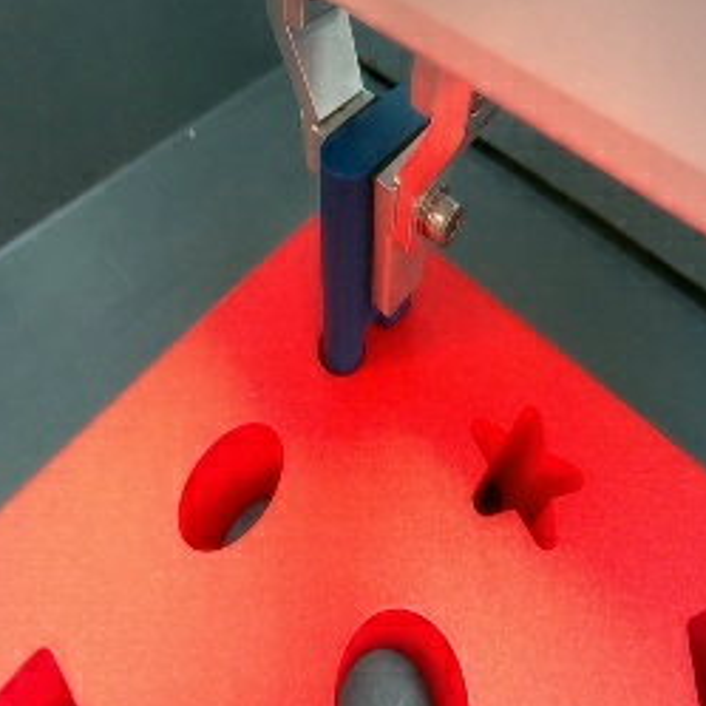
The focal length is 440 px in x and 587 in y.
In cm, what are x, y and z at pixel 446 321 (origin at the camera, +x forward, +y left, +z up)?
(17.3, -3.6, 0.9)

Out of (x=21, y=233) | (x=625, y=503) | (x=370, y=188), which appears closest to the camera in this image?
(x=370, y=188)

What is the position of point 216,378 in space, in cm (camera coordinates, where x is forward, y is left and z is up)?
(15.9, 4.9, -0.7)

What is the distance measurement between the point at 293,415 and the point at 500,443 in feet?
0.24

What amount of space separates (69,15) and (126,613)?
23.8 cm

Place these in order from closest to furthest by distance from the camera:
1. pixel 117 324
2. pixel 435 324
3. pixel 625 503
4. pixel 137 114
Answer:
1. pixel 625 503
2. pixel 435 324
3. pixel 117 324
4. pixel 137 114

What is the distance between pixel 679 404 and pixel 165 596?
23.3cm

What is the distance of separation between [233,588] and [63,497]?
0.06 metres

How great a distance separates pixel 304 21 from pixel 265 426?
9.3 centimetres

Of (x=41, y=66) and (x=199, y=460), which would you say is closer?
(x=199, y=460)

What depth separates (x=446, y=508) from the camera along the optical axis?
13.9cm

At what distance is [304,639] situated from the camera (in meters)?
0.12

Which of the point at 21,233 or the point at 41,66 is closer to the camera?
the point at 41,66

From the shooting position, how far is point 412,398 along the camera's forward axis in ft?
0.52

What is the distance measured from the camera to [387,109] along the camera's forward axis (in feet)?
0.42

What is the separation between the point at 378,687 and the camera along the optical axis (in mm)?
152

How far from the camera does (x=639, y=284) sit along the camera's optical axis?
25.0 cm

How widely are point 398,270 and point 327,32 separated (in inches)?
2.10

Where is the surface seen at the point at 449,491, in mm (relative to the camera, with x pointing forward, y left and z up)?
(142, -31, -33)

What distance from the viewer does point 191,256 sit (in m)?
0.25

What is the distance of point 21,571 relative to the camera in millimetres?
128

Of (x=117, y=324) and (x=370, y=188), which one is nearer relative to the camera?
(x=370, y=188)

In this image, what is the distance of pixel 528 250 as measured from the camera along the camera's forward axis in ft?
0.85
